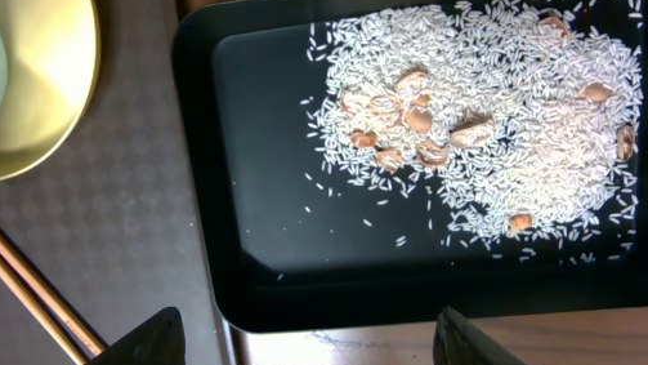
measured depth of the spot at column 120, row 127 - 266 millimeters
the spot at column 53, row 325 depth (from camera) - 294 millimeters
the spot at column 612, row 186 distance to camera - 260 millimeters
measured depth of the spot at column 16, row 40 - 256 millimeters
camera-to-spot at column 568, row 72 distance - 248 millimeters
est. distance the spot at column 53, row 325 to the spot at column 238, row 191 - 177 millimeters
real distance the spot at column 568, row 72 to the spot at column 161, row 179 - 257 millimeters
